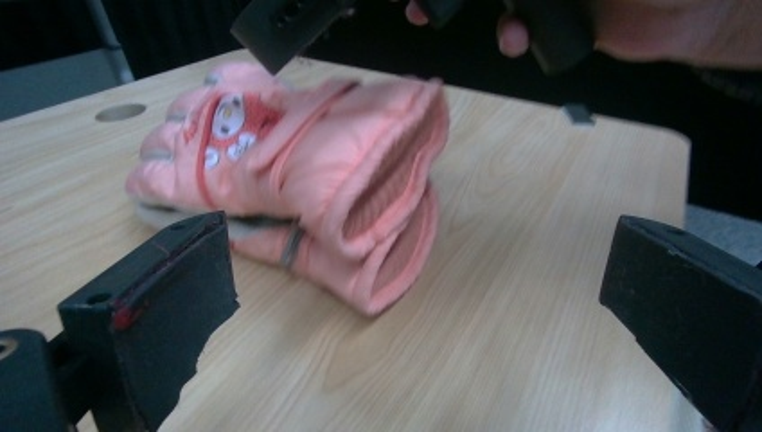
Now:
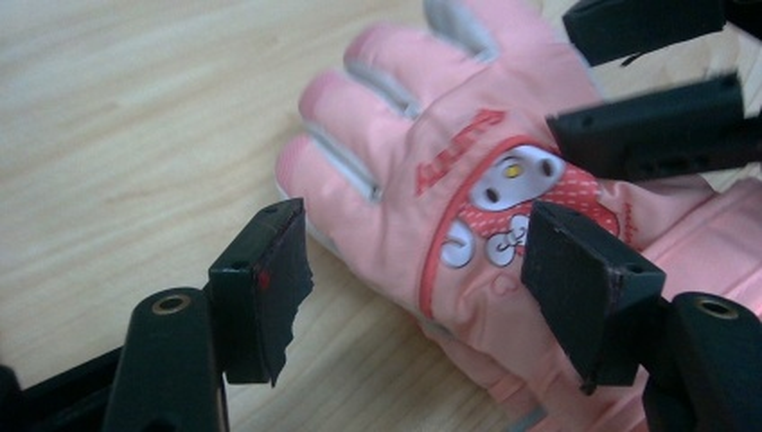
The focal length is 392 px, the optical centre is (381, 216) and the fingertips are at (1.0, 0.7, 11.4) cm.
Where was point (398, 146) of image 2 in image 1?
[178, 133]
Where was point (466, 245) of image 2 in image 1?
[215, 156]
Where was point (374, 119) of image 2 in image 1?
[171, 128]
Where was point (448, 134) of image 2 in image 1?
[194, 112]
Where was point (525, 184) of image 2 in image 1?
[236, 117]
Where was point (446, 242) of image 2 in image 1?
[205, 159]
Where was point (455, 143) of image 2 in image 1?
[198, 114]
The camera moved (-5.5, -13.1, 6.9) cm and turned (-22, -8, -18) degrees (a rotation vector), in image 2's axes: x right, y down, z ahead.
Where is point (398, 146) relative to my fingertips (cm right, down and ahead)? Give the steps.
In image 1: (178, 133)
Lens distortion: small
Corrected for the turn = (178, 133) rotated by (22, 8, 18) degrees = (275, -98)
Parallax in y = -98 − 146 = -244 px
Pixels from centre = -98 − 216 = -314 px
Depth = (focal length × move down − pixels from centre × move ahead) ÷ parallax = (392 × (-13.1) − (-314) × 6.9) ÷ (-244) = (-5135.2 − (-2166.6)) ÷ (-244) = -2968.6 ÷ (-244) = 12.2 cm
Right of the camera = (x − centre x) × depth ÷ focal length = (398 − 381) × 12.2 ÷ 392 = 0.5 cm
Down from the camera = (y − centre y) × depth ÷ focal length = (146 − 216) × 12.2 ÷ 392 = -2.2 cm
Offset = (right, down, depth) − fingertips = (0.5, -2.2, 12.2) − (1.0, 0.7, 11.4) = (-0.5, -2.9, 0.8) cm
Would closing now pinch that exact spot? no
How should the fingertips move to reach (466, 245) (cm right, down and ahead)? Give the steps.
In image 1: (215, 156)
Lens distortion: small
Corrected for the turn = (215, 156) rotated by (22, 8, 18) degrees = (309, -56)
Parallax in y = -56 − 245 = -301 px
Pixels from centre = -56 − 216 = -272 px
Depth = (focal length × move down − pixels from centre × move ahead) ÷ parallax = (392 × (-13.1) − (-272) × 6.9) ÷ (-301) = (-5135.2 − (-1876.8)) ÷ (-301) = -3258.4 ÷ (-301) = 10.8 cm
Right of the camera = (x − centre x) × depth ÷ focal length = (466 − 381) × 10.8 ÷ 392 = 2.3 cm
Down from the camera = (y − centre y) × depth ÷ focal length = (245 − 216) × 10.8 ÷ 392 = 0.8 cm
Offset = (right, down, depth) − fingertips = (2.3, 0.8, 10.8) − (1.0, 0.7, 11.4) = (1.3, 0.1, -0.6) cm
Would closing now pinch that exact spot? yes
